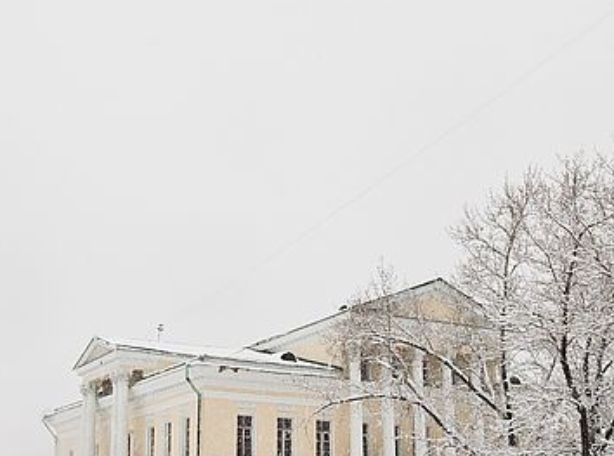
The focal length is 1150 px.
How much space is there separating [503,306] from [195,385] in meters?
17.2

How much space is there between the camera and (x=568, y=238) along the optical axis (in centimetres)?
3290

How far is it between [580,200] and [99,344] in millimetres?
27322

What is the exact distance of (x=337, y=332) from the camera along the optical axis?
4642cm

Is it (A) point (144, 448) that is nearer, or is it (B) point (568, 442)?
(B) point (568, 442)

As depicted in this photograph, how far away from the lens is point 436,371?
50.2 meters

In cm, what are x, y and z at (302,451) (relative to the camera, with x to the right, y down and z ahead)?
(-20, 988, 5010)

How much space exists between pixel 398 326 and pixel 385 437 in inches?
433

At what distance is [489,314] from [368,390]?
33.1 feet

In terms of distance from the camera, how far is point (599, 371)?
106 feet

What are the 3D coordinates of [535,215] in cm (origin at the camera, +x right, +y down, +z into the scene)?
(702, -36, 3520)

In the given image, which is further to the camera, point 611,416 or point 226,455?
point 226,455

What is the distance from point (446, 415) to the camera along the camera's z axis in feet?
142

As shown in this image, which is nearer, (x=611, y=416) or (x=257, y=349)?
(x=611, y=416)

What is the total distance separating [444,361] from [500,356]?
7.03ft

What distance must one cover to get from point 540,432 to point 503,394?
14.5ft

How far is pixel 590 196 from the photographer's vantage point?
33.5m

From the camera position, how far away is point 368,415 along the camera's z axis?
5165cm

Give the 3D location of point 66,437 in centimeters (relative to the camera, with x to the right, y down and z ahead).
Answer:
(-1216, 1065, 5796)

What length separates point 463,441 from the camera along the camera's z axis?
3737 cm

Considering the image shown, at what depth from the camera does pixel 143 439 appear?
173ft
